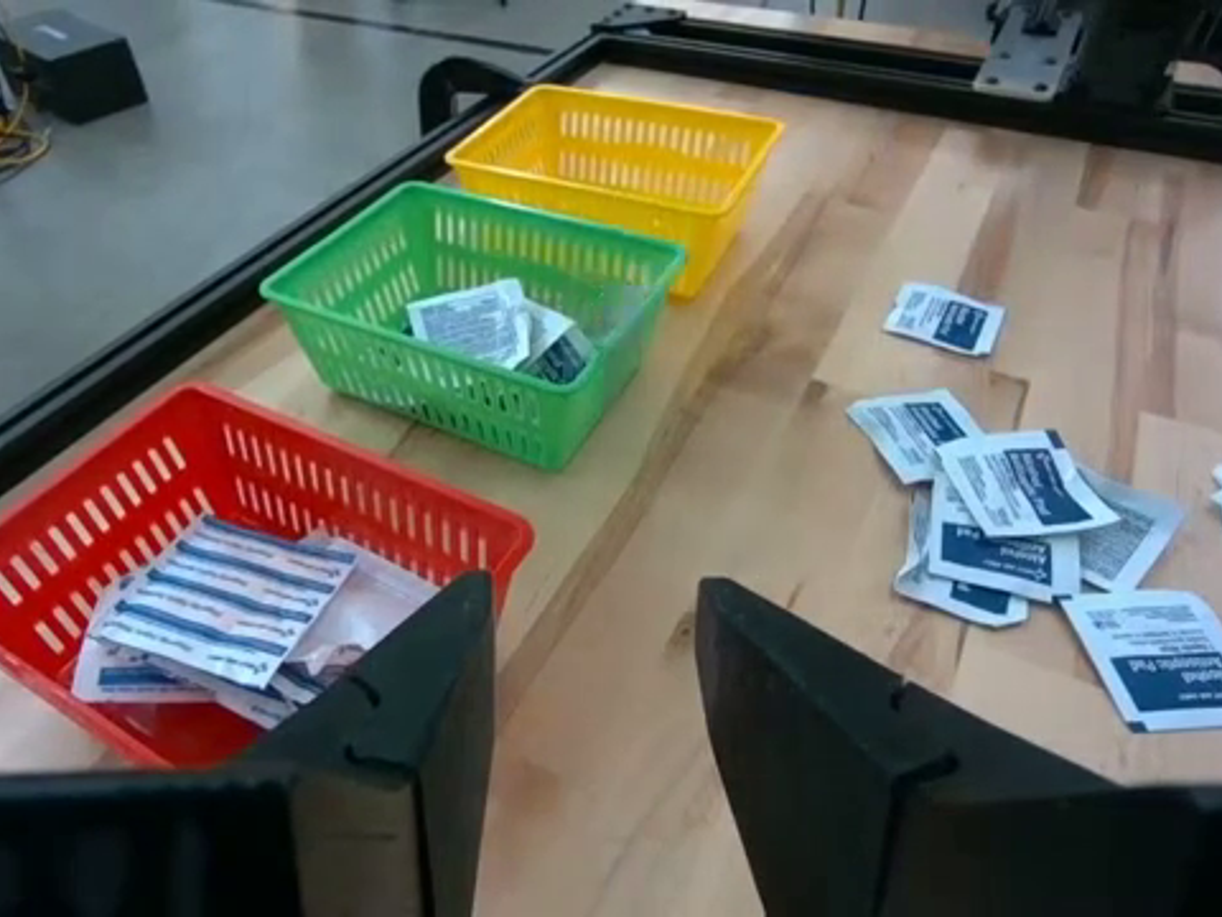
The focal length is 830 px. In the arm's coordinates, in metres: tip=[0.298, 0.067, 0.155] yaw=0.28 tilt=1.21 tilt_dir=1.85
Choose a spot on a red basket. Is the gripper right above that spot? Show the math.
Red basket: at (230, 587)
Where the gripper would land: below the picture
Gap right in the picture ≈ -0.106 m
Gap up in the picture ≈ 0.105 m
Picture right, in the arm's axes = (cos(yaw), sin(yaw)) = (cos(0.28), sin(0.28)) = (0.961, 0.276)
Picture up, in the arm's axes = (-sin(yaw), cos(yaw)) = (-0.276, 0.961)
Move = gap right * picture right + gap up * picture up = -0.106 * (0.961, 0.276) + 0.105 * (-0.276, 0.961) = (-0.131, 0.072) m
Goal = tip + move = (0.298, 0.067) + (-0.131, 0.072) = (0.167, 0.139) m
Length of the move = sqrt((-0.131)^2 + 0.072^2) = 0.149 m
Lined up (within 0.02 m)? 0.149 >= 0.02, so no
